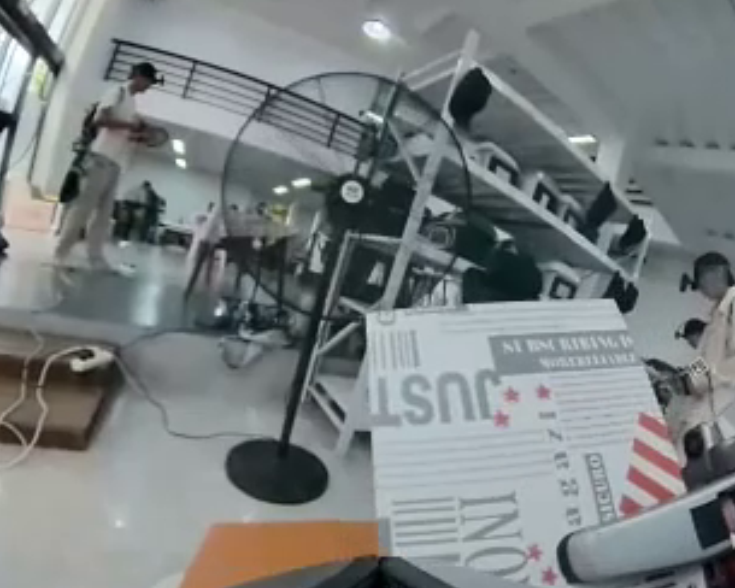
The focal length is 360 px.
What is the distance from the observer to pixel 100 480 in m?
0.937

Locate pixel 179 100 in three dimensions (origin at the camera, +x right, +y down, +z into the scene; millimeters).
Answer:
(-3416, -3714, 6256)

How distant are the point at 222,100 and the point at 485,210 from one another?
253.12 inches

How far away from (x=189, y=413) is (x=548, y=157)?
2.402 metres

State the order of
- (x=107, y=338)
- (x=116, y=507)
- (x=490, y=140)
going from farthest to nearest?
(x=490, y=140) > (x=107, y=338) > (x=116, y=507)

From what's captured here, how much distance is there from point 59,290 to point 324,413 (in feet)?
6.057

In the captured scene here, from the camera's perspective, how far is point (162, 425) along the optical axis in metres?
1.394

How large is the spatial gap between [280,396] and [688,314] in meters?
5.617

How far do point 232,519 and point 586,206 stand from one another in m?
2.710

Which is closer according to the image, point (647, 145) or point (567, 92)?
point (567, 92)

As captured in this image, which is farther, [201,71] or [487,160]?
[201,71]

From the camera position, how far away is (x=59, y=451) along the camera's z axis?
39.01 inches

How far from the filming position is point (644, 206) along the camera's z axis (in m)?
4.596

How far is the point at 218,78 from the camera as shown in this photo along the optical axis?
255.74 inches

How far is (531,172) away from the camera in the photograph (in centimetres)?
196.3

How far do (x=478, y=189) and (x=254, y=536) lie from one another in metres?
1.769

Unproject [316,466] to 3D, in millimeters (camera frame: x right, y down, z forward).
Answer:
(-219, 715, 1396)

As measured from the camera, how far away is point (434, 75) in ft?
5.696

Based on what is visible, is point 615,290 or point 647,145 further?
point 647,145

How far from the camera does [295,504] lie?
1137mm

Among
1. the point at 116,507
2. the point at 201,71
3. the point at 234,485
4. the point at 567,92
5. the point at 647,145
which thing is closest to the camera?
the point at 116,507

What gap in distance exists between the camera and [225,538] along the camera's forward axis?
0.657m

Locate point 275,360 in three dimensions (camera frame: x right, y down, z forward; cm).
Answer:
(-52.8, 37.0, 202.9)
